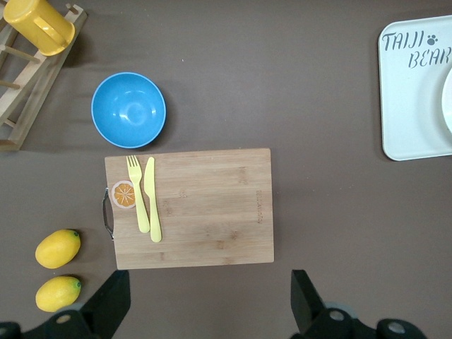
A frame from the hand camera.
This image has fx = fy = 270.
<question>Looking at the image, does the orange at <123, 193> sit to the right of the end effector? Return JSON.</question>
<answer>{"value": false}</answer>
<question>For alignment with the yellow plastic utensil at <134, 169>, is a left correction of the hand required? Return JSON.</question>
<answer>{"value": true}</answer>
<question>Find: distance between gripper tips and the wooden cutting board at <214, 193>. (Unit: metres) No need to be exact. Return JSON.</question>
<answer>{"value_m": 0.39}</answer>
